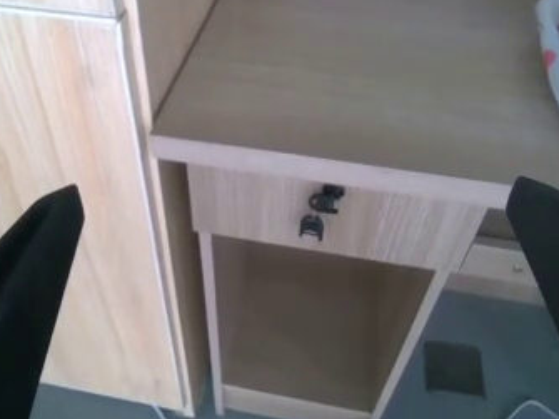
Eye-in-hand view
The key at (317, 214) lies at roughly 54.0 centimeters from the camera.
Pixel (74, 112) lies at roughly 47.6 centimeters from the camera.
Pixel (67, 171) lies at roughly 52.8 centimeters from the camera.
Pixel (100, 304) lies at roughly 69.4 centimeters from the camera.
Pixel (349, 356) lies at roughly 94.2 centimeters from the camera.
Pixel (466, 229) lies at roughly 53.5 centimeters from the camera.
